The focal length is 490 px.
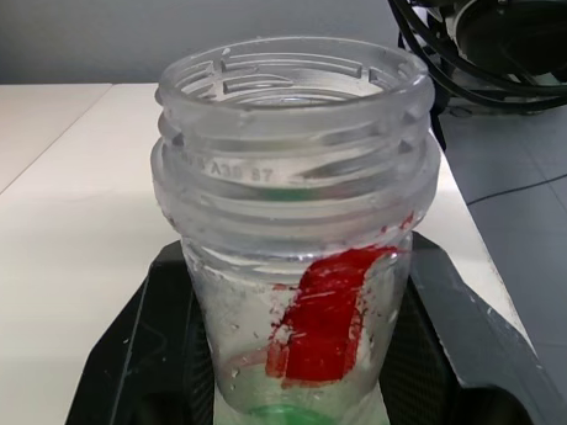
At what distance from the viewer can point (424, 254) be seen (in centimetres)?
7.4

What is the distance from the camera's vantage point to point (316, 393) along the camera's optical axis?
7.1 centimetres

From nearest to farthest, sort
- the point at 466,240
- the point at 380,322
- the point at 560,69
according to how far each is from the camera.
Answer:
the point at 380,322 < the point at 560,69 < the point at 466,240

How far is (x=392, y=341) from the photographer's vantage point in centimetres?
7.3

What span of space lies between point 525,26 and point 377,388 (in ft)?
0.72

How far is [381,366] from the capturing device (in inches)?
2.97

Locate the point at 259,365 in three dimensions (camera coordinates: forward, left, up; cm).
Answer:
(6.8, 0.3, -2.1)

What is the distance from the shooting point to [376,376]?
0.245 feet

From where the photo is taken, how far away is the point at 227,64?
0.241 feet

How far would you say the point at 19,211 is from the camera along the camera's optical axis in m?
0.39

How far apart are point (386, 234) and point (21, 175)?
1.496 feet

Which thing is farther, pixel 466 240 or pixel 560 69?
pixel 466 240

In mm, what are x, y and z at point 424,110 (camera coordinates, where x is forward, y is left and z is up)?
(62, -18, 13)

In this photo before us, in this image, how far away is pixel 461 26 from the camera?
24.8 cm

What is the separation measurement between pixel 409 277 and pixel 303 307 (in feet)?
0.06

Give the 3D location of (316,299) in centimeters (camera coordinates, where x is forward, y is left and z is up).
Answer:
(6.2, -0.4, -1.1)

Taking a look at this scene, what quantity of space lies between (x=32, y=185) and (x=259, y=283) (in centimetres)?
42.4

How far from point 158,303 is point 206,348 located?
0.036 ft

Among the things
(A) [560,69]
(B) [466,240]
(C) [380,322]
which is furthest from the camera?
(B) [466,240]

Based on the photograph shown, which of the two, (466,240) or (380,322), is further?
(466,240)

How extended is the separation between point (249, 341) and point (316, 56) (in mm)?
43

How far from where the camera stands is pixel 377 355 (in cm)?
7.1
